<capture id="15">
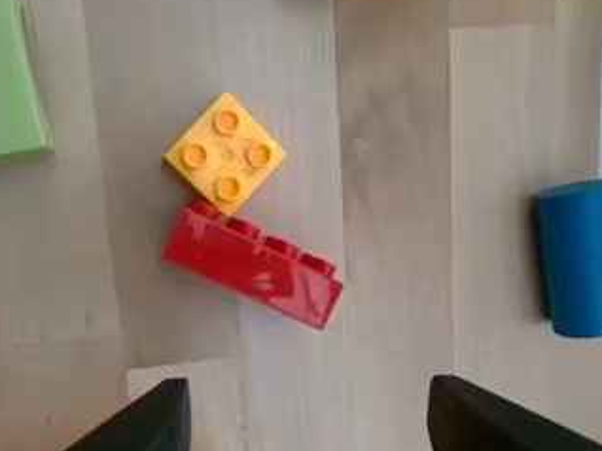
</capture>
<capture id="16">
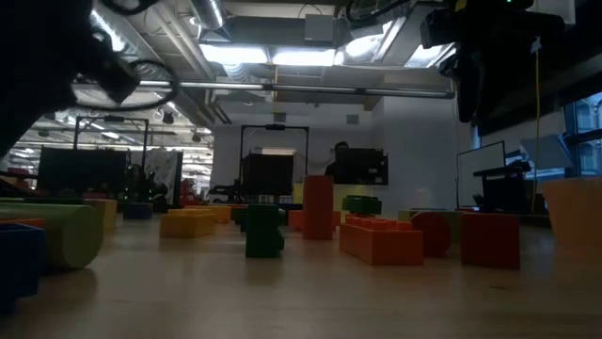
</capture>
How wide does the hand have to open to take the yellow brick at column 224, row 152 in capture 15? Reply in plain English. Best guess: 3.1 cm.
